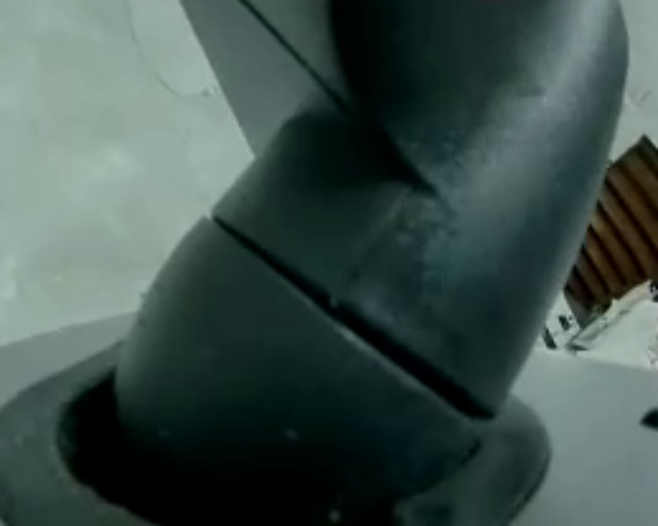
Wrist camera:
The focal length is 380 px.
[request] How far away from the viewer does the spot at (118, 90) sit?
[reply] 30.3 inches
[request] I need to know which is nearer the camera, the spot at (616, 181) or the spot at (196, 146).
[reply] the spot at (196, 146)
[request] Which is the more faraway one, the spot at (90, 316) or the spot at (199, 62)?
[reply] the spot at (199, 62)
